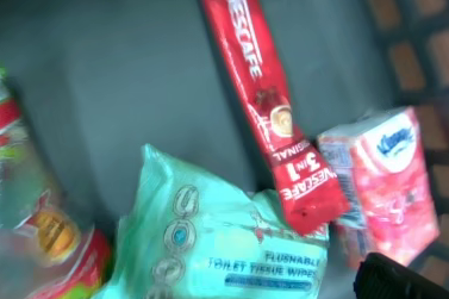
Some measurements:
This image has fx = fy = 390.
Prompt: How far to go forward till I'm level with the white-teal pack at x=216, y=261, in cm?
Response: 5.8 centimeters

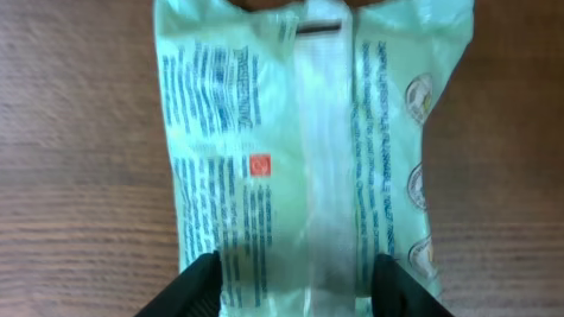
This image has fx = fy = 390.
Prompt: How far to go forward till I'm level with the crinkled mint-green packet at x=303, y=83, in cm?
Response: 1.8 centimeters

